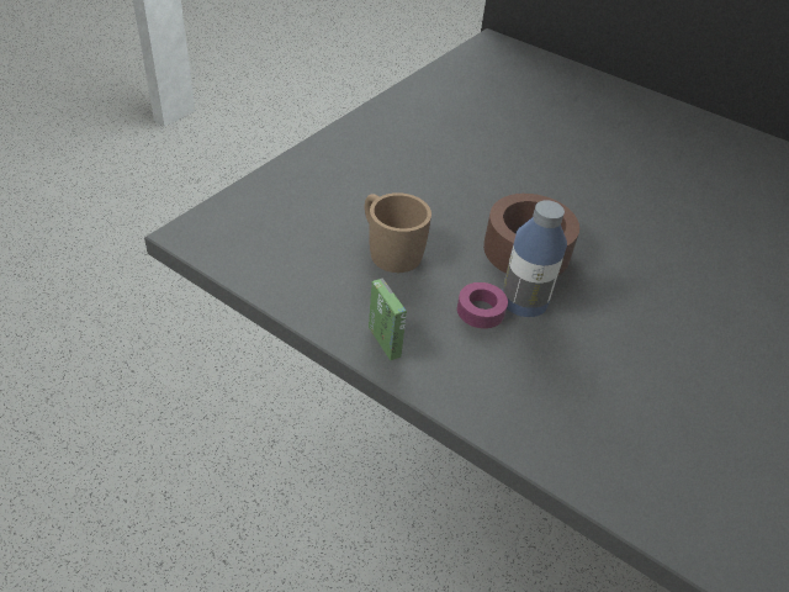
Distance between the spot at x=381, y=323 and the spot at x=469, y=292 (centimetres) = 12.0
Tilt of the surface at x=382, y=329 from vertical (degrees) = 0
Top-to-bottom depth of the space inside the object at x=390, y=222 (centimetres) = 6.4
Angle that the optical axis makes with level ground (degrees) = 44
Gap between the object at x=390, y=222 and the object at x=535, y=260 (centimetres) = 10.0
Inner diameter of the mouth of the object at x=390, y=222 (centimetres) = 6.1
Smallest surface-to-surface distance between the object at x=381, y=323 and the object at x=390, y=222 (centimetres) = 8.2
